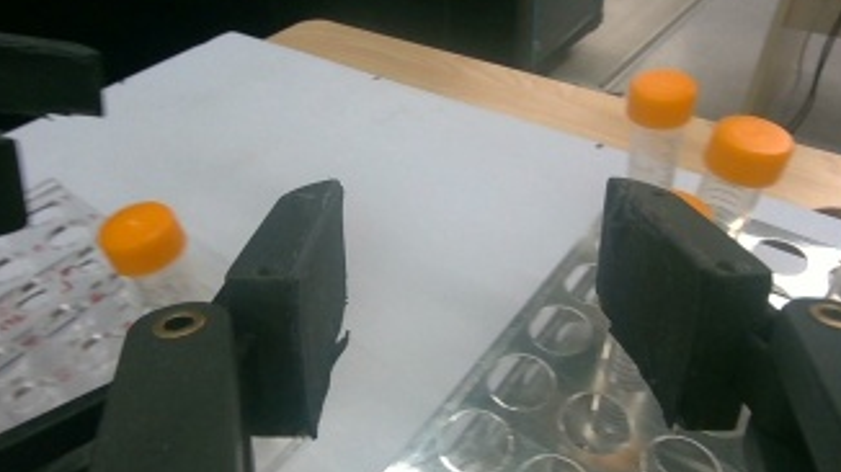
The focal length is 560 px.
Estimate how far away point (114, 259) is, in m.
0.152
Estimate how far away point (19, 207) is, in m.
0.125
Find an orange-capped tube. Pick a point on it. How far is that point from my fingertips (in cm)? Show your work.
Where the fingertips would meet: at (477, 262), depth ~ 11.2 cm
Orange-capped tube: at (664, 91), depth ~ 17.7 cm
Forward = object depth - fingertip depth = 17.7 - 11.2 = 6.5 cm
Right of the fingertips ~ 6.5 cm
Down from the fingertips ~ -5.0 cm
Straight-line distance = sqrt(forward**2 + right**2 + down**2) = sqrt(6.5**2 + 6.5**2 + (-5.0)**2) = 10.5 cm
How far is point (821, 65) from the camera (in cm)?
126.1
